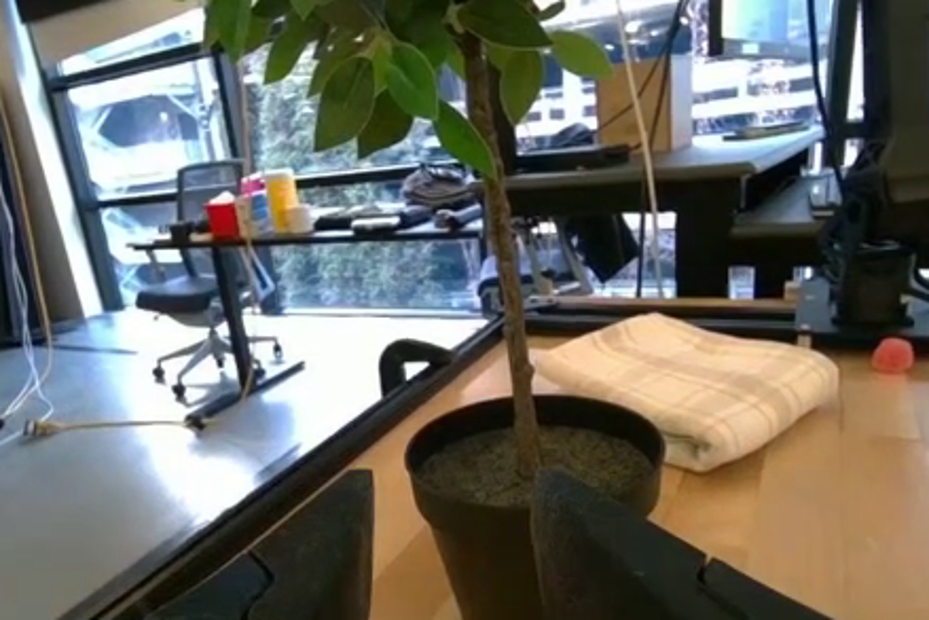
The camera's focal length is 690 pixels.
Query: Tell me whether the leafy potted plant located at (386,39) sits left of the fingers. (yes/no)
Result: yes
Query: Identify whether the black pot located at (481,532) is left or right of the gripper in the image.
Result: right
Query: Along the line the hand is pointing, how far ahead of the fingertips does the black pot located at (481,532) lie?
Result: 152 mm
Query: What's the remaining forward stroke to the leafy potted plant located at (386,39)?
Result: 134 mm
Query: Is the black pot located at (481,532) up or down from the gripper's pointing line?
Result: down
